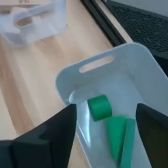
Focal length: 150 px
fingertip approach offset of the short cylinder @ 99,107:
10.7 cm
